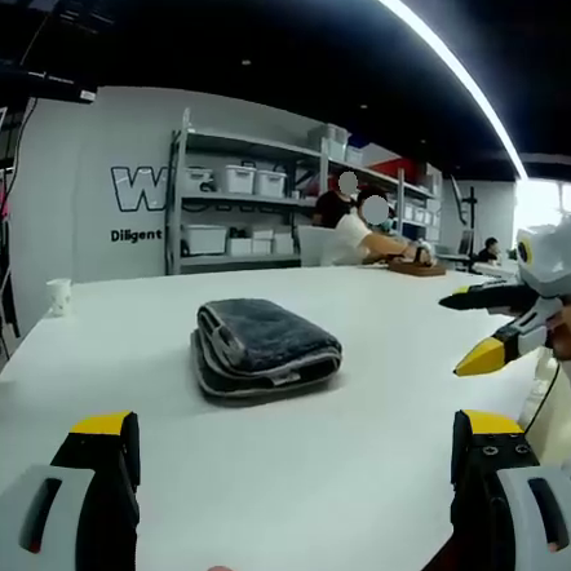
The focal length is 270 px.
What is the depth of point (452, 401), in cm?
28.5
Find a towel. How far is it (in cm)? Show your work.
Pixel: (265, 346)
Endpoints: (194, 353), (335, 338)
Apparent size = sqrt((335 - 194)^2 + (353 - 338)^2) = 142 px
Real size ≈ 18.8 cm
Depth = focal length * real size / apparent size = 270 * 18.8 / 142 = 35.7 cm
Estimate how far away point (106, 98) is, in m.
1.720
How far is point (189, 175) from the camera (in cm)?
211.4
